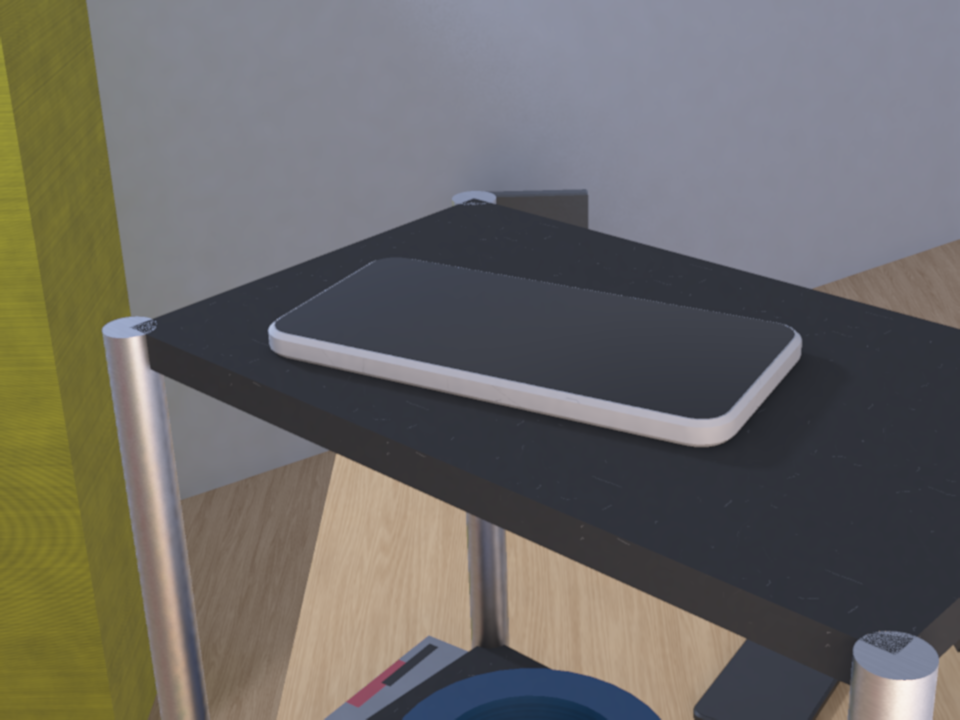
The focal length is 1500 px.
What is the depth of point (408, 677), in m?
0.99
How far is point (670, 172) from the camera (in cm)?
360.7
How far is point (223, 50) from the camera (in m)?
2.84
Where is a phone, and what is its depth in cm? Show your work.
Position in the image: (545, 348)
Edges: (296, 308), (771, 390)
Span in pixels = sqrt((771 - 296)^2 + (390 - 308)^2) = 482 px
Actual span ≈ 15.3 cm
Depth = focal length * actual span / span in pixels = 1500 * 15.3 / 482 = 47.6 cm
